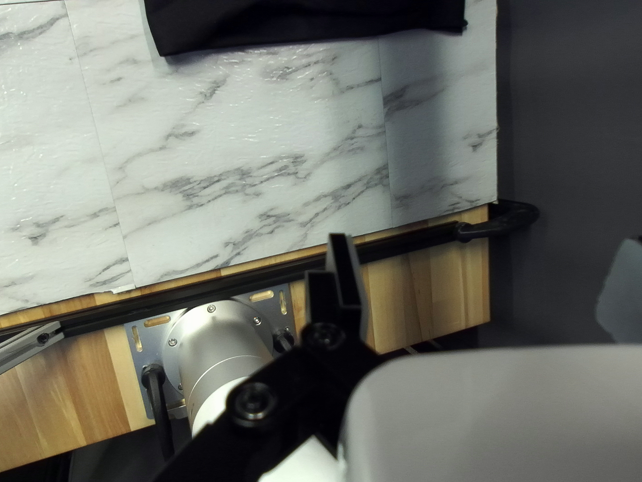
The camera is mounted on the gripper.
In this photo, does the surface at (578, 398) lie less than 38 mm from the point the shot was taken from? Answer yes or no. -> No.
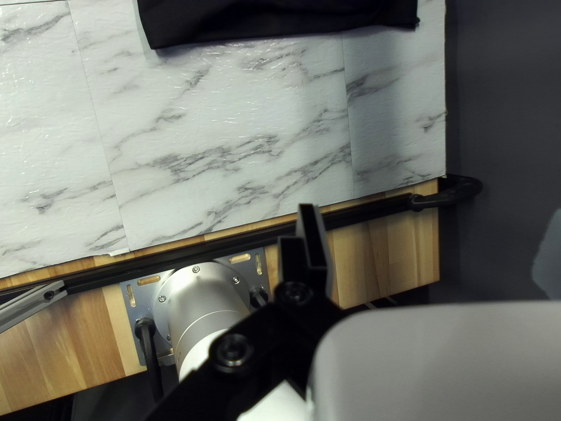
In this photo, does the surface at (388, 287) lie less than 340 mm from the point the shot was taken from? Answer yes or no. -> No.
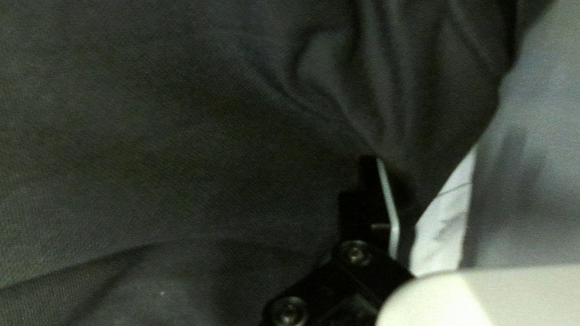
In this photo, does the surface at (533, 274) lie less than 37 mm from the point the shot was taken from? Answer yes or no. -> No.
